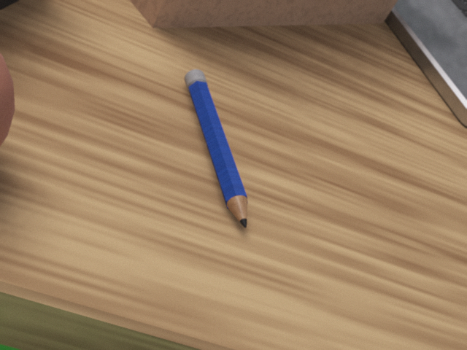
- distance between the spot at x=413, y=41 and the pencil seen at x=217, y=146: 22.3 cm
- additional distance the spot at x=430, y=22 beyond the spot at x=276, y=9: 9.3 cm
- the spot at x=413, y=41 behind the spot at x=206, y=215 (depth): 18.6 cm
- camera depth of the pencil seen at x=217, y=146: 24.5 cm
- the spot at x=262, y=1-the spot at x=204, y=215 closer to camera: the spot at x=204, y=215
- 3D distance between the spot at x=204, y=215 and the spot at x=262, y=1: 15.7 cm
